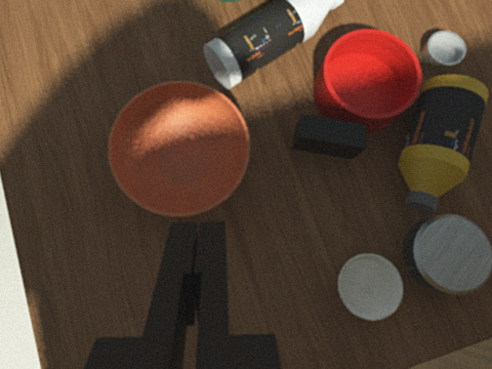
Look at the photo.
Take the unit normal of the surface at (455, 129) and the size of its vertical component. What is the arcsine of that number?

87°

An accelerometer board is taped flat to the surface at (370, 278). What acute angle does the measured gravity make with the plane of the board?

90°

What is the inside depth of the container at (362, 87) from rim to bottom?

0.044 m

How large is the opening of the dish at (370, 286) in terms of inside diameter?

0.066 m

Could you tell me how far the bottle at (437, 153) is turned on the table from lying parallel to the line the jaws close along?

67°

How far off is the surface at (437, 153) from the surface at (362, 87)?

0.128 m

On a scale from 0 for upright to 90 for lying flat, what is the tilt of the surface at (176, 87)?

10°

